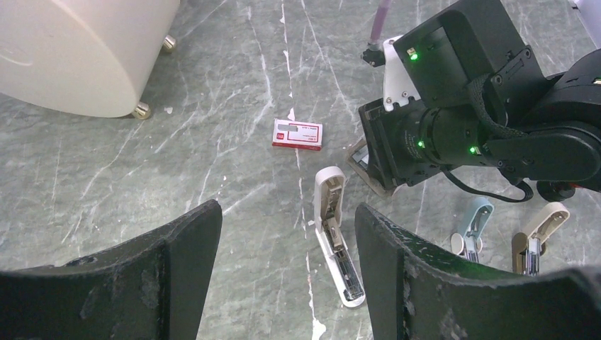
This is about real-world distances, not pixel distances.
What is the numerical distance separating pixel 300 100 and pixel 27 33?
31.6 centimetres

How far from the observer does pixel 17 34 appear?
273 mm

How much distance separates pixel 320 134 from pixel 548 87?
262 mm

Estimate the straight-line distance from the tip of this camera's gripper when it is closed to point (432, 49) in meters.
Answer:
0.157

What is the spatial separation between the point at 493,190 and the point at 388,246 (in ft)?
1.422

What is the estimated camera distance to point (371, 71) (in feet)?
1.661

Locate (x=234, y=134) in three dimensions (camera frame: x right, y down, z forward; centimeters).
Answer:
(-9.2, -5.3, 43.6)

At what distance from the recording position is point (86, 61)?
11.61 inches

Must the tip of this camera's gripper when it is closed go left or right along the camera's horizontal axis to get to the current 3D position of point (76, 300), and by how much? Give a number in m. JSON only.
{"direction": "left", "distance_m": 0.033}

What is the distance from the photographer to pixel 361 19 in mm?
551

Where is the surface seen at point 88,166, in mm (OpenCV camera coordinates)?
(-277, -7, 397)

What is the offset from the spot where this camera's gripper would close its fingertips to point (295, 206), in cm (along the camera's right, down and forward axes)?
(0.1, 2.8, 25.6)

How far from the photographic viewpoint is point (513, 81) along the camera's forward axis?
202mm

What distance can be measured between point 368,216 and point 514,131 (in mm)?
134

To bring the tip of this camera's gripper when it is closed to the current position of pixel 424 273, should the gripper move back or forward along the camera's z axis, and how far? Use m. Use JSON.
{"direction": "back", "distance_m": 0.081}

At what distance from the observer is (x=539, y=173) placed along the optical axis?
18.5 centimetres

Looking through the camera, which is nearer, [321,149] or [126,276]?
[126,276]

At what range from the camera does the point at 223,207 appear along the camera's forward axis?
1.297ft

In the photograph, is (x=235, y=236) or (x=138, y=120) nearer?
(x=235, y=236)

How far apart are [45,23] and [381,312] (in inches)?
13.15

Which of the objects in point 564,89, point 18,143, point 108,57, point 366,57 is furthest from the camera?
point 18,143

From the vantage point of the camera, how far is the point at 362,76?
1.641 ft

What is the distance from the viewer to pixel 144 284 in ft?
0.246

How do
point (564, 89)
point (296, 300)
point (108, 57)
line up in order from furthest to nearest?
point (296, 300) > point (108, 57) > point (564, 89)

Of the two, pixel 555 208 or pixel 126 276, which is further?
pixel 555 208

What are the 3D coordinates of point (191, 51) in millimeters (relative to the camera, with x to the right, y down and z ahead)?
(-173, -192, 485)
